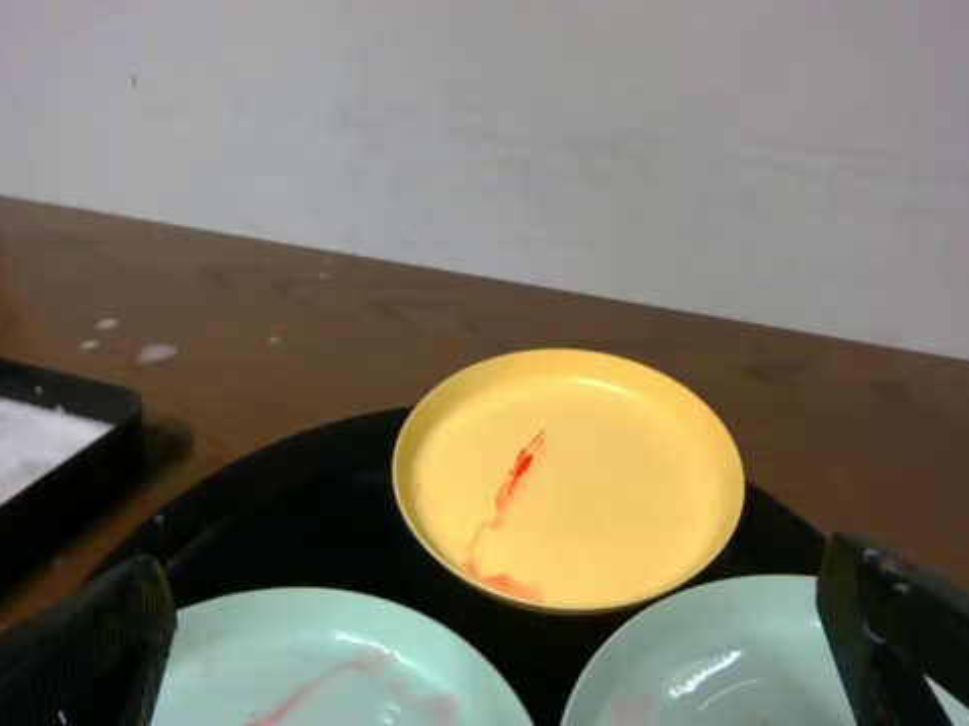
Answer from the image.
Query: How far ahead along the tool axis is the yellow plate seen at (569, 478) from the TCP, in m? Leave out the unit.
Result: 0.225
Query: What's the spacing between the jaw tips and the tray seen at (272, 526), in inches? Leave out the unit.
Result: 10.7
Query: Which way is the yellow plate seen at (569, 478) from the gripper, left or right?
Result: right
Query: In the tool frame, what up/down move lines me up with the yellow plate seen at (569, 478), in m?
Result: 0.134 down
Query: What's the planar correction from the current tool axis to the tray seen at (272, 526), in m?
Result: 0.107 left, 0.149 down
